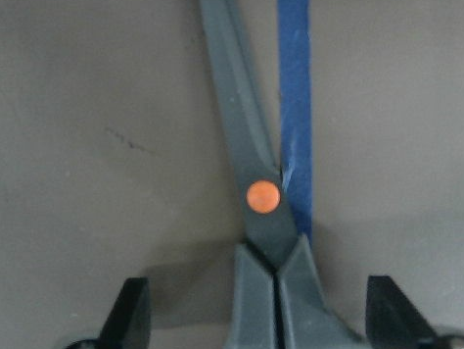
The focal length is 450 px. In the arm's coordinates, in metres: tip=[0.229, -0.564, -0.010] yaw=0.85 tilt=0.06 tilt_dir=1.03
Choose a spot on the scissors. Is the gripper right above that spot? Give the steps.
Scissors: pixel (287, 332)
Spot straight below the gripper: (256, 329)
Gap right in the picture ≈ 0.008 m
Gap up in the picture ≈ 0.007 m
Picture right, in the arm's axes = (cos(yaw), sin(yaw)) = (cos(0.85), sin(0.85)) = (0.660, 0.751)
Picture up, in the arm's axes = (-sin(yaw), cos(yaw)) = (-0.751, 0.660)
Move = gap right · picture right + gap up · picture up = 0.008 · (0.660, 0.751) + 0.007 · (-0.751, 0.660) = (0.000, 0.011) m
Target = tip + move = (0.229, -0.564) + (0.000, 0.011) = (0.229, -0.553) m
Distance to move = √(0.000² + 0.011²) = 0.011 m
Lined up (within 0.02 m)? 0.011 < 0.02, so yes
